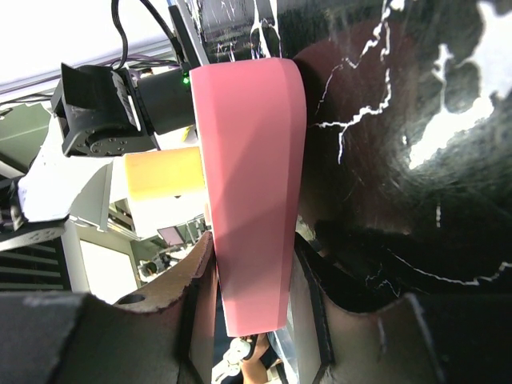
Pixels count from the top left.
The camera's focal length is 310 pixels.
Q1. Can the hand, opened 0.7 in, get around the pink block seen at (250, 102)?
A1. no

